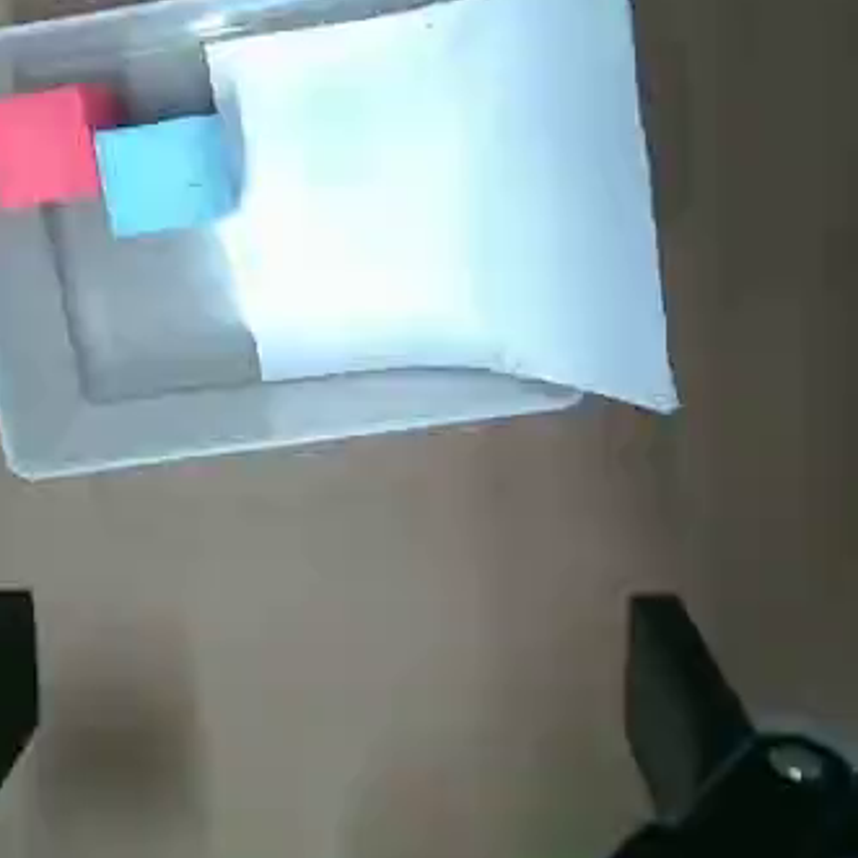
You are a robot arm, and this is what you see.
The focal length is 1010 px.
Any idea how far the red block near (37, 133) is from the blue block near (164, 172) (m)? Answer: 0.074 m
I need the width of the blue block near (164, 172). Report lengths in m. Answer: 0.076 m
